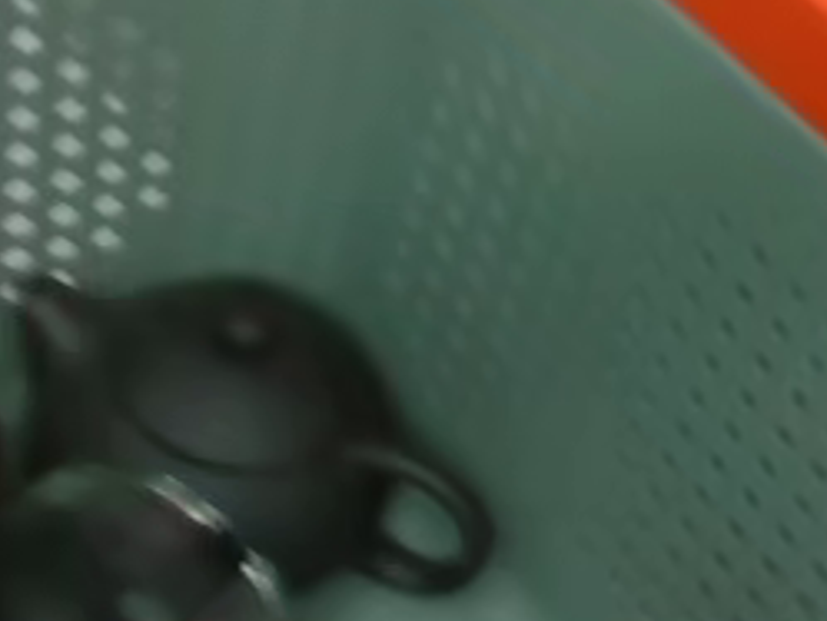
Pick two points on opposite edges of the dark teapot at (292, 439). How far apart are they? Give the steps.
True size ~ 11.2 cm
Endpoints: (22, 316), (490, 529)
Apparent size = sqrt((490 - 22)**2 + (529 - 316)**2) = 514 px
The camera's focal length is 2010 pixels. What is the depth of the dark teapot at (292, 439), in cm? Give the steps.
Depth = focal length * true size / apparent size = 2010 * 11.2 / 514 = 43.8 cm
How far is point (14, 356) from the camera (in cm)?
45.5
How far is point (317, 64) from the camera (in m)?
0.435
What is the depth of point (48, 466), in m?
0.426
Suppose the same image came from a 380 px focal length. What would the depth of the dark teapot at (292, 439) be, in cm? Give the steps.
Depth = focal length * true size / apparent size = 380 * 11.2 / 514 = 8.3 cm
